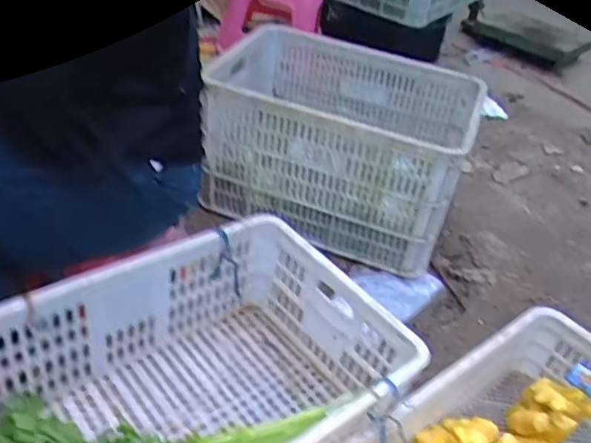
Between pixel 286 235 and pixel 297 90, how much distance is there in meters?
0.713

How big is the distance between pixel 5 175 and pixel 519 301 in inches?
42.49

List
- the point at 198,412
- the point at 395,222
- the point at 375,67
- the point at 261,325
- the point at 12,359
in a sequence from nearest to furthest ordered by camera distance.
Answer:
the point at 12,359 < the point at 198,412 < the point at 261,325 < the point at 395,222 < the point at 375,67

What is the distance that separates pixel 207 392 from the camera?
1.022 meters

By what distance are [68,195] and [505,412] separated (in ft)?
2.788

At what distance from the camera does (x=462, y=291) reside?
135.6 centimetres

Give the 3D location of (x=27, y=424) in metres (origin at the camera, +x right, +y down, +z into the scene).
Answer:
(-0.381, 0.288, 0.828)

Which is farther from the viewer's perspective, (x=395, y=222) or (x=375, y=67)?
(x=375, y=67)

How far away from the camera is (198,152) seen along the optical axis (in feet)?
3.405

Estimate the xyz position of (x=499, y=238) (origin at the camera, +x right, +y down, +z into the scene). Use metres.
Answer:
(0.506, 0.043, 1.446)

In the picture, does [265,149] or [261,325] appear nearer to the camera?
[261,325]

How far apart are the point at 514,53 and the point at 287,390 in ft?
6.761

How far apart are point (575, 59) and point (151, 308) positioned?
2137mm

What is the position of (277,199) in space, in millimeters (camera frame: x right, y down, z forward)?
(-42, -52, 1384)

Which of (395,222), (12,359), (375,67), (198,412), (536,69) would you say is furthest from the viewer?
(536,69)

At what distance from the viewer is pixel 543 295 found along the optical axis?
1.403 meters

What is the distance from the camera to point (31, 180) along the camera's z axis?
0.846m

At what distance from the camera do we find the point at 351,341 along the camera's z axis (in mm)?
1021

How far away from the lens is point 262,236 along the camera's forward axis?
1094 millimetres

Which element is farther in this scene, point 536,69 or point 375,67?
point 536,69

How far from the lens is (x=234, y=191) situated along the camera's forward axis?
1.421m

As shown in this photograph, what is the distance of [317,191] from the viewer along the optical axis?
1.345m

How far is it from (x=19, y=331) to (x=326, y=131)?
0.714 meters
